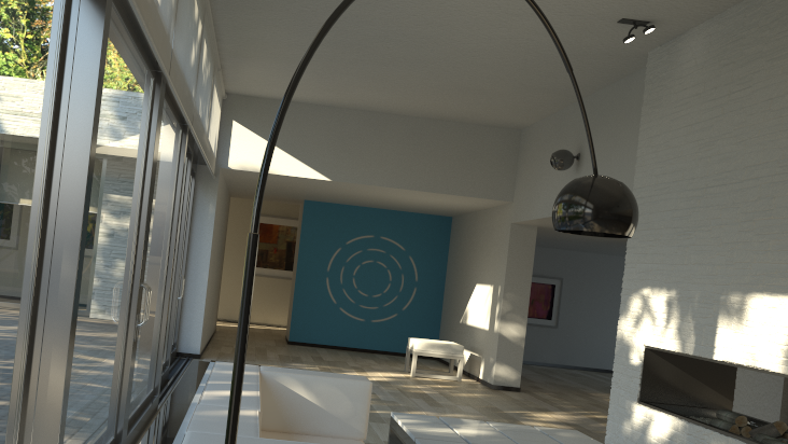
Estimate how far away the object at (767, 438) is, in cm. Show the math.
Edges: (751, 436), (779, 440)
Physical span: about 16.1 cm
Apparent span = sqrt((779 - 751)^2 + (440 - 436)^2) = 28 px
Focal length: about 950 px
Distance from the camera = focal length * physical span / apparent span = 950 * 16.1 / 28 = 546.3 cm
